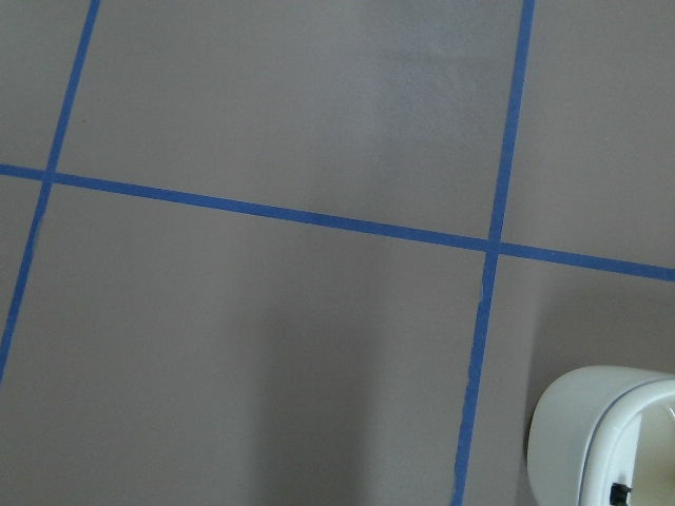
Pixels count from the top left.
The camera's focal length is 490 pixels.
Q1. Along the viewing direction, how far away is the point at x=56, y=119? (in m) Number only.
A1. 0.455

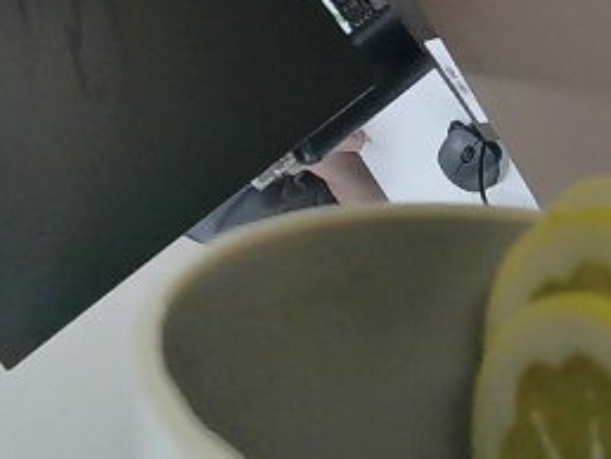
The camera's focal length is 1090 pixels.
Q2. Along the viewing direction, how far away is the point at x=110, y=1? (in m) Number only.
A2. 0.738

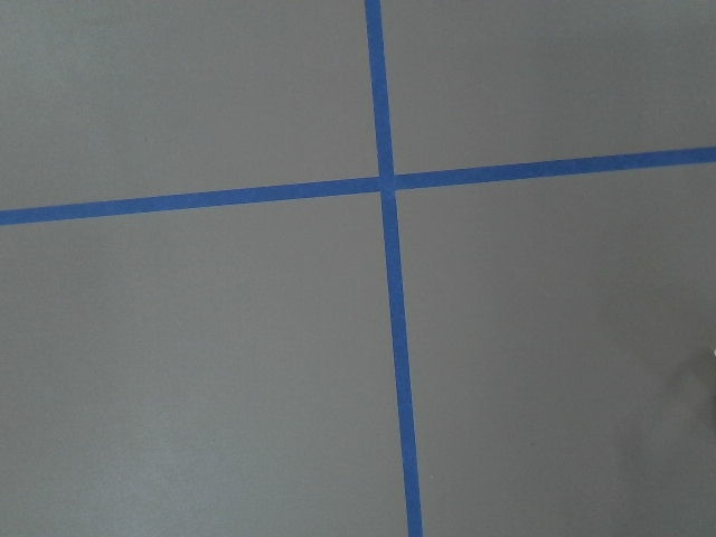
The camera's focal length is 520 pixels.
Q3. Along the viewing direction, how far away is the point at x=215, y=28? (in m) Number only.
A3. 0.338

